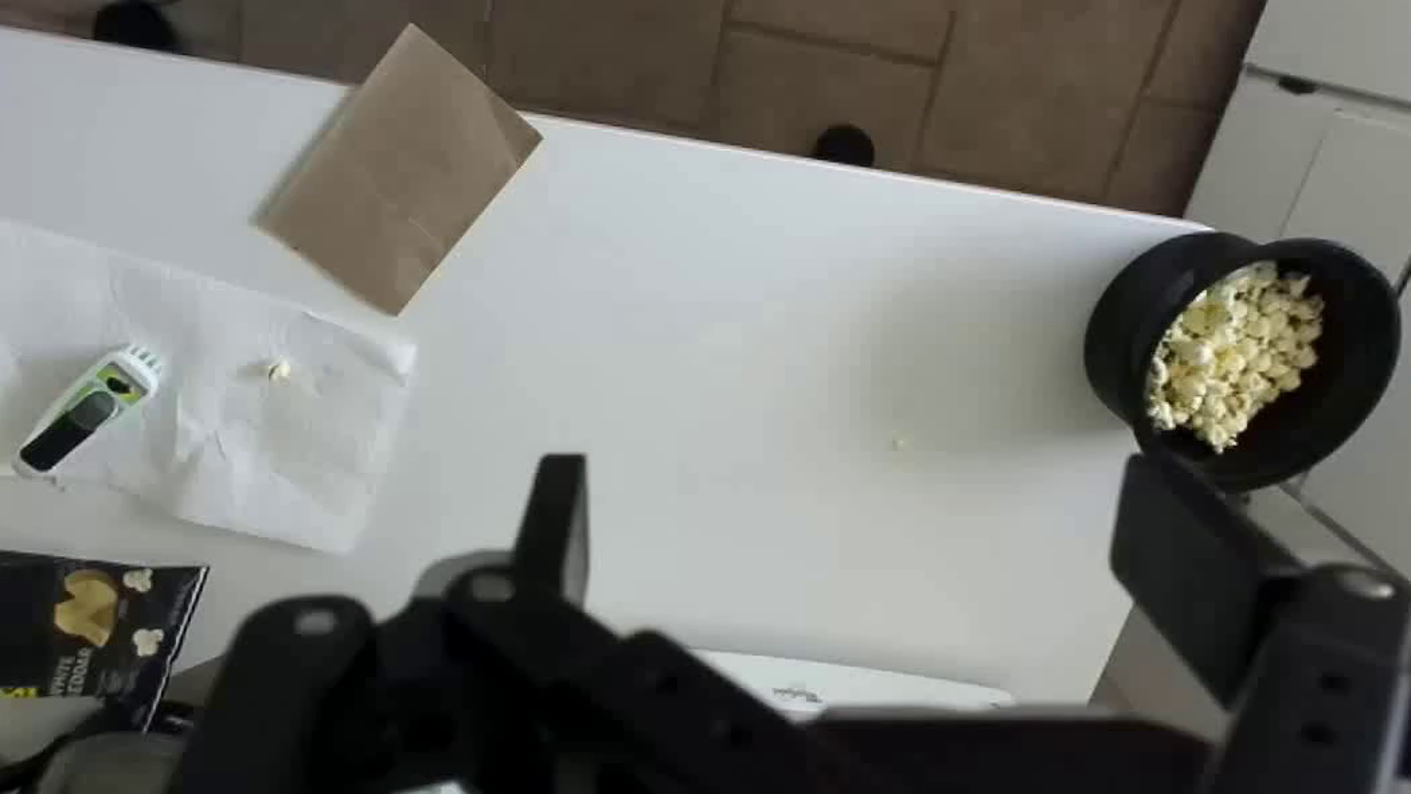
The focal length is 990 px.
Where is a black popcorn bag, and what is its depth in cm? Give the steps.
Pixel: (43, 626)
Opposite edges: (46, 695), (67, 558)
Size in pixels = √((67 − 46)² + (695 − 558)²) = 139 px
Physical size ≈ 9.4 cm
Distance = focal length × physical size / size in pixels = 990 × 9.4 / 139 = 66.9 cm
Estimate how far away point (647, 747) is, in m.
0.08
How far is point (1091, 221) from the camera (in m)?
0.69
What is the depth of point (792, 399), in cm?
72.2
